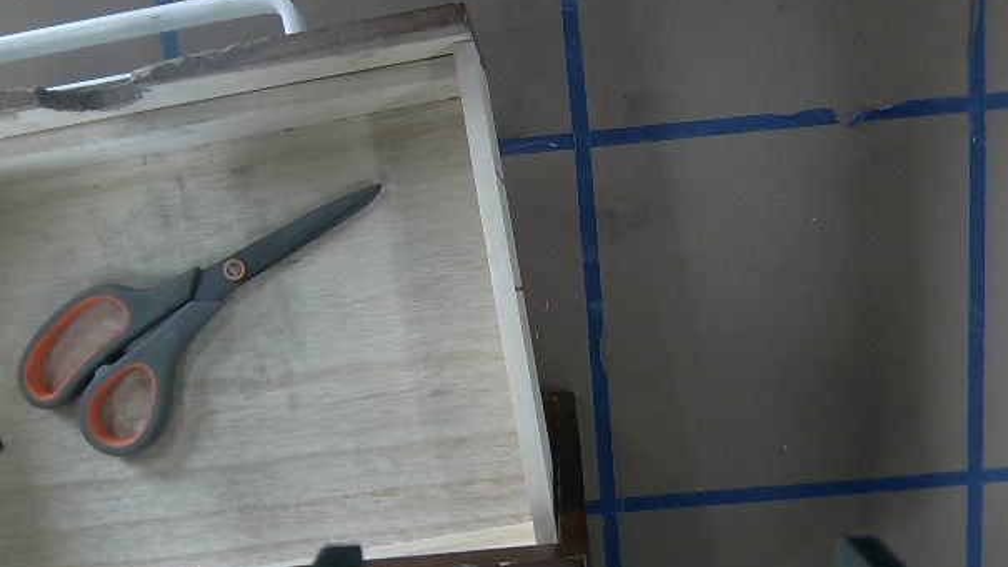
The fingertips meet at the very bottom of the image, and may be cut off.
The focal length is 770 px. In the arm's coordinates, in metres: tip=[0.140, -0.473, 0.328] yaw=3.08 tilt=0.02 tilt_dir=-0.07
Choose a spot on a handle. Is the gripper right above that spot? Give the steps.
Handle: at (124, 412)
Spot straight below the gripper: (570, 312)
Gap right in the image ≈ -0.220 m
Gap up in the image ≈ -0.027 m
Image right, in the arm's axes = (cos(yaw), sin(yaw)) = (cos(3.08), sin(3.08)) = (-0.998, 0.062)
Image up, in the arm's axes = (-sin(yaw), cos(yaw)) = (-0.062, -0.998)
Move = gap right · image right + gap up · image up = -0.220 · (-0.998, 0.062) + (-0.027) · (-0.062, -0.998) = (0.221, 0.013) m
New position = tip + move = (0.140, -0.473) + (0.221, 0.013) = (0.361, -0.460) m
Distance to move = √(0.221² + 0.013²) = 0.221 m
Lined up (within 0.02 m)? 0.221 ≥ 0.02, so no
